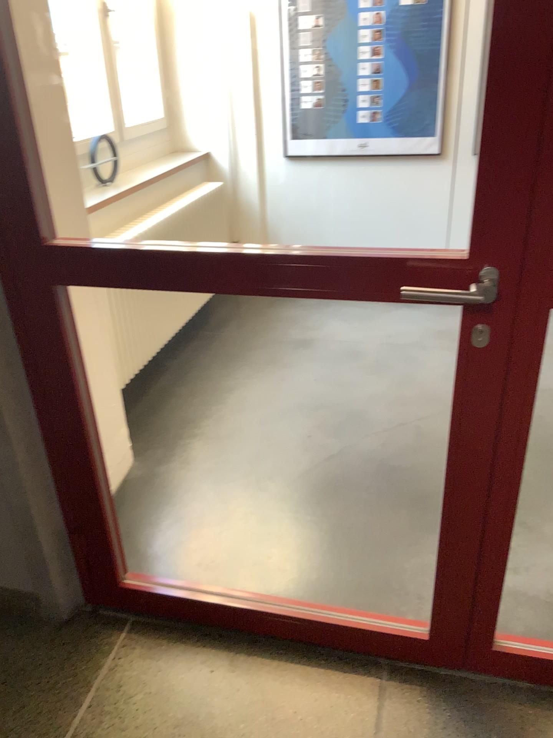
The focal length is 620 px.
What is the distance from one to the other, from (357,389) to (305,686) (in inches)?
61.2

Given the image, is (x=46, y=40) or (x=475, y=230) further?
(x=46, y=40)

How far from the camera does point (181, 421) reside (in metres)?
2.75

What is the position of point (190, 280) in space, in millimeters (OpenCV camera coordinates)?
(-181, -180, 1273)

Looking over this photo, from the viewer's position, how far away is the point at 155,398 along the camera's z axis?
2939 mm

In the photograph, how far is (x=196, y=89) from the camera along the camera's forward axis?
12.1 feet

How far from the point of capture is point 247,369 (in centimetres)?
315

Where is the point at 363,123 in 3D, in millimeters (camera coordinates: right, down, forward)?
(490, -1393, 3539)

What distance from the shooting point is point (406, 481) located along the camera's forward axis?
2.31 meters

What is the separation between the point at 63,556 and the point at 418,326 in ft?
7.77

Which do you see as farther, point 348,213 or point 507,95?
point 348,213

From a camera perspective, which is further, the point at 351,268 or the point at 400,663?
the point at 400,663

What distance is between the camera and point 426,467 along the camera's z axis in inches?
93.6

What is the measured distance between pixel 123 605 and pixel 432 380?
1.77m

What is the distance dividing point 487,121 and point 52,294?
945 mm

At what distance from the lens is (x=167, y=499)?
2.26 meters

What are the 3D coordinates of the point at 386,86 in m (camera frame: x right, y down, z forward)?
(0.59, -1.52, 3.36)

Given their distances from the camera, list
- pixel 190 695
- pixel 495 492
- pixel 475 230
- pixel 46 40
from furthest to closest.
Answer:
pixel 46 40
pixel 190 695
pixel 495 492
pixel 475 230

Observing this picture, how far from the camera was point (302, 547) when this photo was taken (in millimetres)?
2020

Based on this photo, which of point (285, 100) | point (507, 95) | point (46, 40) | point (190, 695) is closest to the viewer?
point (507, 95)

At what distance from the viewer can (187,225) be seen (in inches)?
133

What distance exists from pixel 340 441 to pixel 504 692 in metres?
1.18

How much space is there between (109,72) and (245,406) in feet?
7.26
